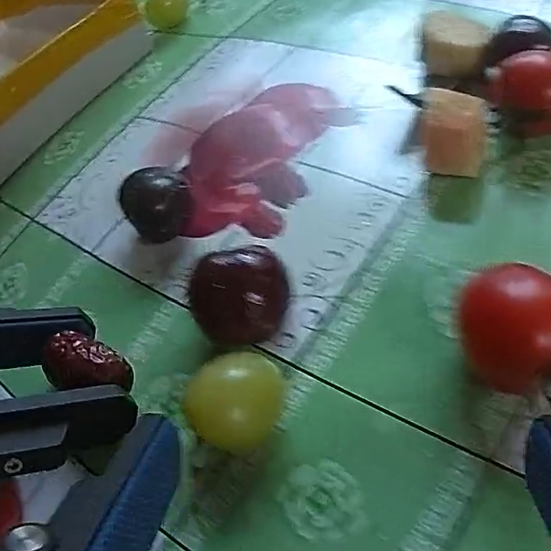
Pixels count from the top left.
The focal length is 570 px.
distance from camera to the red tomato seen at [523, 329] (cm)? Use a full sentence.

From the viewpoint of this photo, the red tomato seen at [523, 329] is 12.3 centimeters away.

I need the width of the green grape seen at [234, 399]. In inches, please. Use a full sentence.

The green grape seen at [234, 399] is approximately 1.0 inches in width.

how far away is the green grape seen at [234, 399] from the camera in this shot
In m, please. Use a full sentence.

Along the camera's viewing axis, the green grape seen at [234, 399] is 0.131 meters out.

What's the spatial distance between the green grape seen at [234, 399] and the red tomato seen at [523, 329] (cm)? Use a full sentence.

Measured in 3D, the distance from the green grape seen at [234, 399] to the red tomato seen at [523, 329] is 6.9 centimeters.

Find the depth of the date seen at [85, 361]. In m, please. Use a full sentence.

From the viewpoint of this photo, the date seen at [85, 361] is 0.144 meters away.

